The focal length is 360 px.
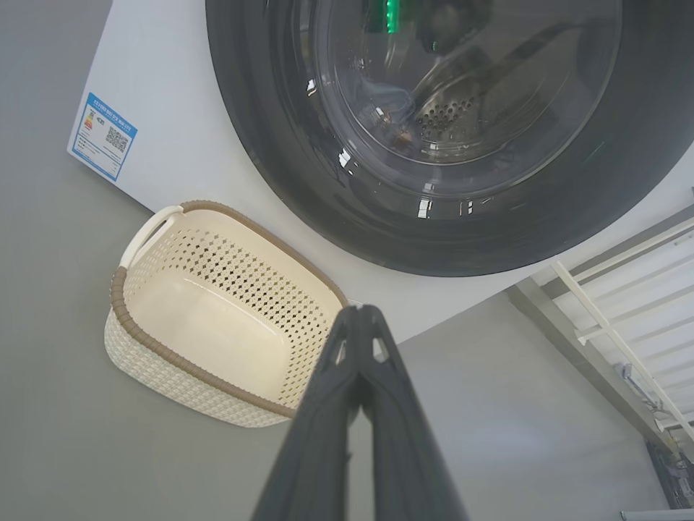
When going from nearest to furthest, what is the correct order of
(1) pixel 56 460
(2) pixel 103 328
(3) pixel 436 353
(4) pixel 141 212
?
(1) pixel 56 460 → (2) pixel 103 328 → (4) pixel 141 212 → (3) pixel 436 353

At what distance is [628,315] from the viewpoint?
1440 millimetres

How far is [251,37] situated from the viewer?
1.074 ft

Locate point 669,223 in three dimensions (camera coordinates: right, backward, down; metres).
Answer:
(1.190, -1.200, -0.136)

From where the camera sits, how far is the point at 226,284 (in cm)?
55.3

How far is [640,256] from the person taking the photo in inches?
50.81

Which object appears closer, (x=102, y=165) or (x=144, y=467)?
(x=144, y=467)

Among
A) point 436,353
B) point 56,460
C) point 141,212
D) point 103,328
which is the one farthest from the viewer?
point 436,353

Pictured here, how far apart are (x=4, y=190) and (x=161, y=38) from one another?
27.3cm

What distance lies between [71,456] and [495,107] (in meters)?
0.561

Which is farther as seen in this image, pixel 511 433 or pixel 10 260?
pixel 511 433

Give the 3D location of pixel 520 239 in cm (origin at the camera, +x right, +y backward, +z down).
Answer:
(19.8, -39.2, -2.3)

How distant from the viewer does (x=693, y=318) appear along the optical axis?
1377 mm

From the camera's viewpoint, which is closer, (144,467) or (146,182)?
(144,467)

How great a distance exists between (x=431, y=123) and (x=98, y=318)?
45.5cm

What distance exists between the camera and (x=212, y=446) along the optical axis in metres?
0.440

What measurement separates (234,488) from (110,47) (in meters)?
0.523

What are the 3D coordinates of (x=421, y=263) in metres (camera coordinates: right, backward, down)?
(0.093, -0.439, 0.004)

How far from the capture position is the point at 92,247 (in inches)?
18.50

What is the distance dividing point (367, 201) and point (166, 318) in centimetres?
31.2

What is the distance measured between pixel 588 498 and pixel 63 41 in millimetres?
1702

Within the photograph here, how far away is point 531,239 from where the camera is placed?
38.7 cm

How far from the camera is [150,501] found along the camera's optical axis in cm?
37.3
